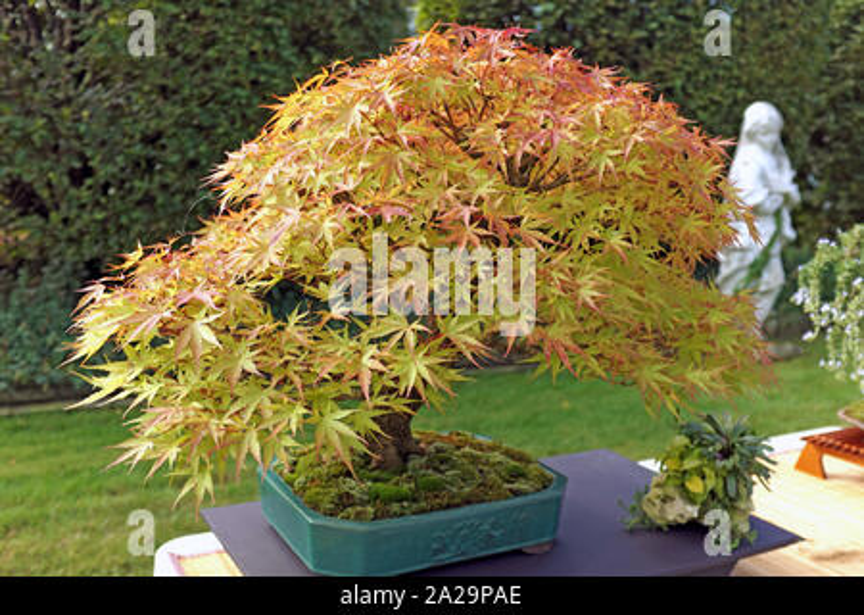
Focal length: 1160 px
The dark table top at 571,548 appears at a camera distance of four feet.
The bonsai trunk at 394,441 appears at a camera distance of five feet.
